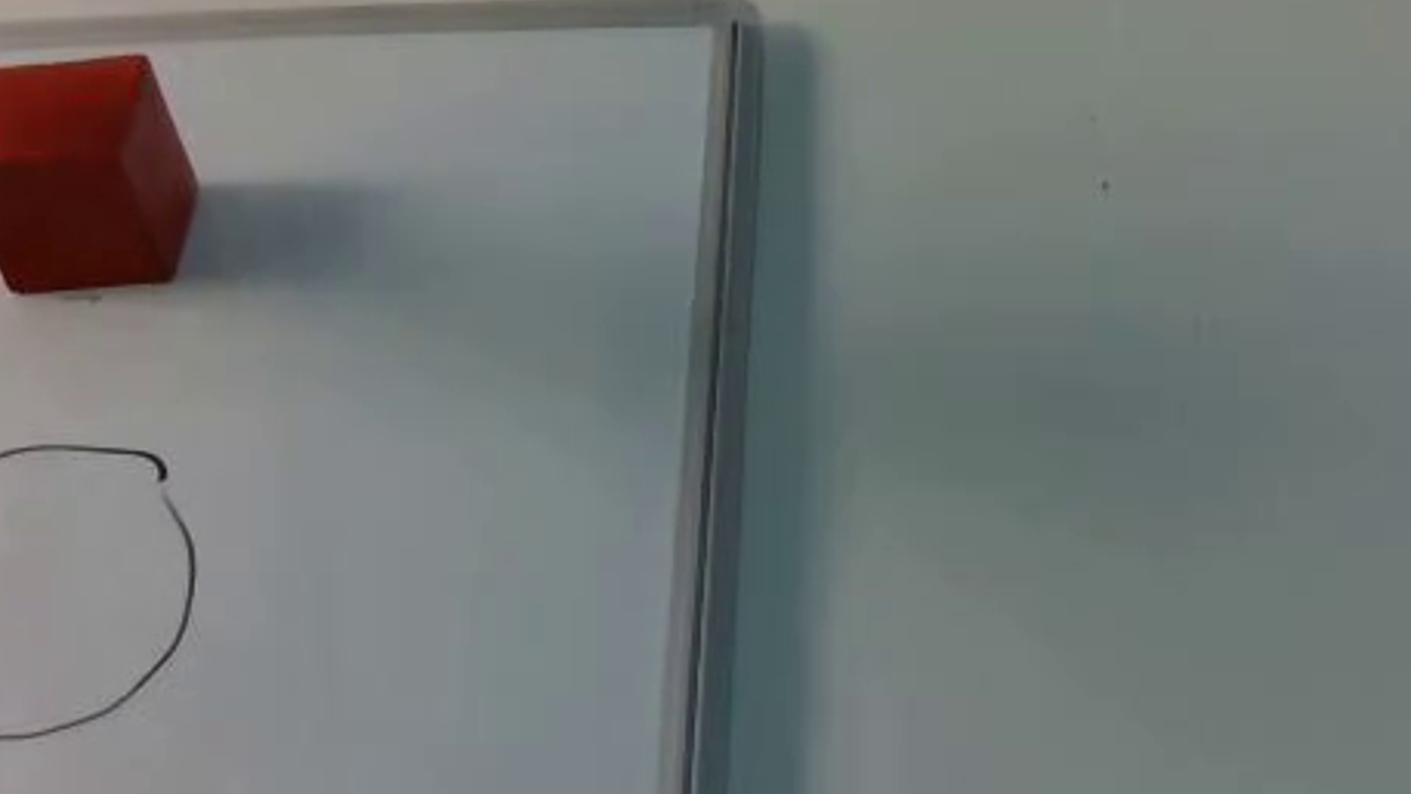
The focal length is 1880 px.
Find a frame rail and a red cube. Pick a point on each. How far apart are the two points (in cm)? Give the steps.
Frame rail: at (711, 489), depth ≈ 51.3 cm
Red cube: at (72, 174), depth ≈ 54.9 cm
Difference in the image plane ≈ 20.8 cm
Depth difference = 54.9 - 51.3 = 3.6 cm
Straight-line distance = sqrt(difference in the image plane^2 + depth difference^2) = sqrt(20.8^2 + 3.6^2) = 21.1 cm
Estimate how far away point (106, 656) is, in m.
0.487
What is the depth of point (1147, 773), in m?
0.451
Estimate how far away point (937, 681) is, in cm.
47.2
